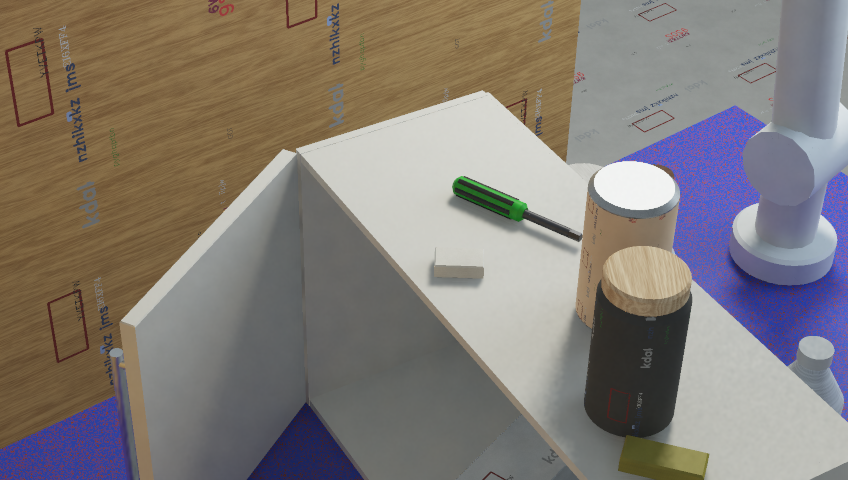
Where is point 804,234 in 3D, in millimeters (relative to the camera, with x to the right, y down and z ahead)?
(404, -6, 1714)

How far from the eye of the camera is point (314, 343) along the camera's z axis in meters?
1.528

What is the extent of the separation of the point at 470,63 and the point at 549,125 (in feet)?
0.722

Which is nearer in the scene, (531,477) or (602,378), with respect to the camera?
(602,378)

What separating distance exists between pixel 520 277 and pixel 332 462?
0.350 m

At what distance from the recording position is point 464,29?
2.072 meters

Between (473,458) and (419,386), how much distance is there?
0.355 feet

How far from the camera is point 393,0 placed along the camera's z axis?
1.966 metres

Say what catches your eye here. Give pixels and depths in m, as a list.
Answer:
- jar (638, 341): 1.065 m
- screwdriver (506, 205): 1.311 m

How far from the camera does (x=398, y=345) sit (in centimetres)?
159.2

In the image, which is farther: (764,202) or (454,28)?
(454,28)

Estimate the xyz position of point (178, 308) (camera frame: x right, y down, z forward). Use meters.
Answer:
(-0.193, 0.054, 1.266)

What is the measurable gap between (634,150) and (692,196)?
4.638 ft

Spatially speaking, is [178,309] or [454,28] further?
[454,28]

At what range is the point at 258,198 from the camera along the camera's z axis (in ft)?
4.406

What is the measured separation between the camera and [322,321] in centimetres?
151.7

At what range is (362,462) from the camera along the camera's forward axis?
4.939 feet

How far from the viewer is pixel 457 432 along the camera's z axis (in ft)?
5.046
